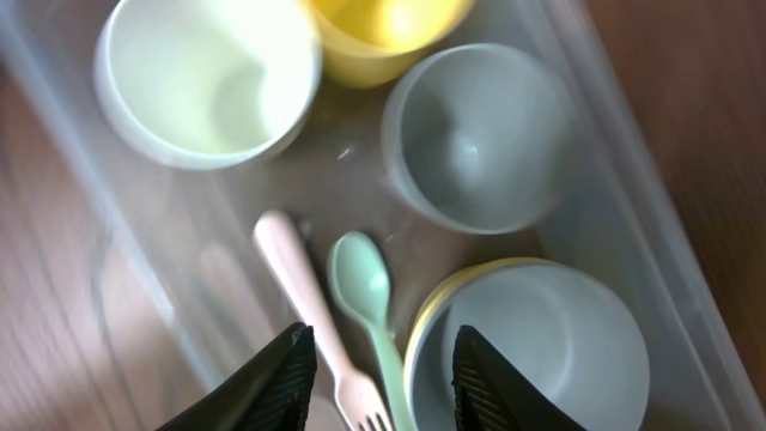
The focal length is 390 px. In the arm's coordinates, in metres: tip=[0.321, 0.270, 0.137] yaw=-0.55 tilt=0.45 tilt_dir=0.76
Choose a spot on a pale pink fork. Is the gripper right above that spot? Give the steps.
Pale pink fork: pixel (278, 241)
Going straight down, the gripper lands at: (351, 272)
Error right in the picture ≈ -0.044 m
Error up in the picture ≈ 0.019 m
Picture right, in the arm's axes = (cos(yaw), sin(yaw)) = (cos(-0.55), sin(-0.55)) = (0.853, -0.523)
Picture up, in the arm's axes = (-sin(yaw), cos(yaw)) = (0.523, 0.853)
Move = error right × picture right + error up × picture up = -0.044 × (0.853, -0.523) + 0.019 × (0.523, 0.853) = (-0.028, 0.039) m
Target = tip + move = (0.321, 0.270) + (-0.028, 0.039) = (0.293, 0.309) m
Length of the move = √((-0.028)² + 0.039²) = 0.048 m
Lined up (within 0.02 m)? 0.048 ≥ 0.02, so no
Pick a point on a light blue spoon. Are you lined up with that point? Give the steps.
Light blue spoon: pixel (360, 286)
Going straight down, the gripper lands at: (351, 272)
Error right in the picture ≈ 0.006 m
Error up in the picture ≈ -0.009 m
Picture right, in the arm's axes = (cos(yaw), sin(yaw)) = (cos(-0.55), sin(-0.55)) = (0.853, -0.523)
Picture up, in the arm's axes = (-sin(yaw), cos(yaw)) = (0.523, 0.853)
Move = error right × picture right + error up × picture up = 0.006 × (0.853, -0.523) + (-0.009) × (0.523, 0.853) = (0.000, -0.011) m
Target = tip + move = (0.321, 0.270) + (0.000, -0.011) = (0.321, 0.259) m
Length of the move = √(0.000² + (-0.011)²) = 0.011 m
Lined up (within 0.02 m)? 0.011 < 0.02, so yes
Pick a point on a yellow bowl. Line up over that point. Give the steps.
Yellow bowl: pixel (368, 65)
Going straight down, the gripper lands at: (351, 272)
Error right in the picture ≈ 0.003 m
Error up in the picture ≈ 0.097 m
Picture right, in the arm's axes = (cos(yaw), sin(yaw)) = (cos(-0.55), sin(-0.55)) = (0.853, -0.523)
Picture up, in the arm's axes = (-sin(yaw), cos(yaw)) = (0.523, 0.853)
Move = error right × picture right + error up × picture up = 0.003 × (0.853, -0.523) + 0.097 × (0.523, 0.853) = (0.053, 0.081) m
Target = tip + move = (0.321, 0.270) + (0.053, 0.081) = (0.374, 0.351) m
Length of the move = √(0.053² + 0.081²) = 0.097 m
Already lined up (within 0.02 m)? 0.097 ≥ 0.02, so no
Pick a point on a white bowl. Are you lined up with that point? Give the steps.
White bowl: pixel (208, 67)
Going straight down, the gripper lands at: (351, 272)
Error right in the picture ≈ -0.061 m
Error up in the picture ≈ 0.092 m
Picture right, in the arm's axes = (cos(yaw), sin(yaw)) = (cos(-0.55), sin(-0.55)) = (0.853, -0.523)
Picture up, in the arm's axes = (-sin(yaw), cos(yaw)) = (0.523, 0.853)
Move = error right × picture right + error up × picture up = -0.061 × (0.853, -0.523) + 0.092 × (0.523, 0.853) = (-0.004, 0.110) m
Target = tip + move = (0.321, 0.270) + (-0.004, 0.110) = (0.317, 0.380) m
Length of the move = √((-0.004)² + 0.110²) = 0.110 m
Lined up (within 0.02 m)? 0.110 ≥ 0.02, so no
